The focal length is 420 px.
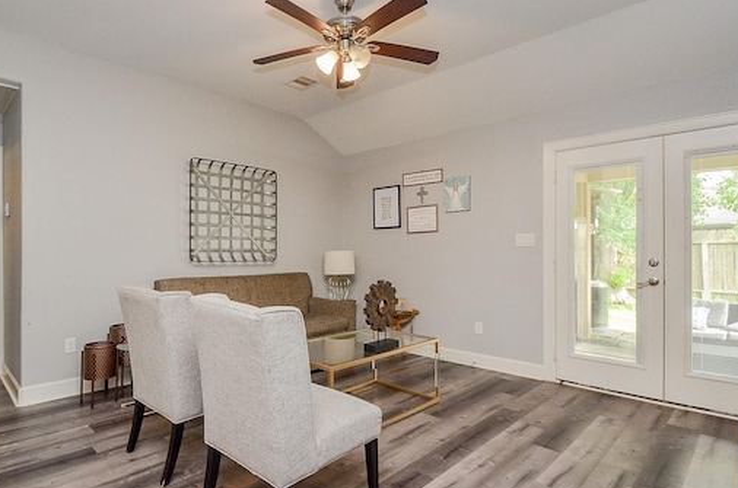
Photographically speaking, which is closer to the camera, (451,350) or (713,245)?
(713,245)

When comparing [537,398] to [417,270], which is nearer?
[537,398]

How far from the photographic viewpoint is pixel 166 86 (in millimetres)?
3765

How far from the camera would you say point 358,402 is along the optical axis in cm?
197

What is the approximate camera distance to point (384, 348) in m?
3.06

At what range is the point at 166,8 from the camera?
2.63 metres

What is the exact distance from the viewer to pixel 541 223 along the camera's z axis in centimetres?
395

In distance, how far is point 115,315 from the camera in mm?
3457

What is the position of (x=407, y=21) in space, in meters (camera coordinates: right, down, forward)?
(0.25, -1.54, 2.89)

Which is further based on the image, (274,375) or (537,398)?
(537,398)

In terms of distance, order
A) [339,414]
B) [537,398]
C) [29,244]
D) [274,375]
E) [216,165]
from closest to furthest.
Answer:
[274,375] → [339,414] → [29,244] → [537,398] → [216,165]

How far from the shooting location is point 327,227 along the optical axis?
17.7 ft

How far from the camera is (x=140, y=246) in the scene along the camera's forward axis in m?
3.62

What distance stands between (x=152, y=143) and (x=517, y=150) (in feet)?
11.2

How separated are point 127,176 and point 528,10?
11.1ft

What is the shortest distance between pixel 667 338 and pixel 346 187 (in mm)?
3641

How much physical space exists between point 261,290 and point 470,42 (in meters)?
3.02

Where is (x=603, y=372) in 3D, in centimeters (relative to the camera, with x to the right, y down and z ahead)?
(191, 106, 370)

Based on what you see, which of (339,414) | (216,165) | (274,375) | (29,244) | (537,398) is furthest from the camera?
(216,165)

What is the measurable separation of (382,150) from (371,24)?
9.37 ft

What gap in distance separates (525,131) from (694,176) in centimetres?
131

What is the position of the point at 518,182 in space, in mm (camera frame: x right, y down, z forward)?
(1388, -582, 4101)

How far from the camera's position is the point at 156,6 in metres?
2.61
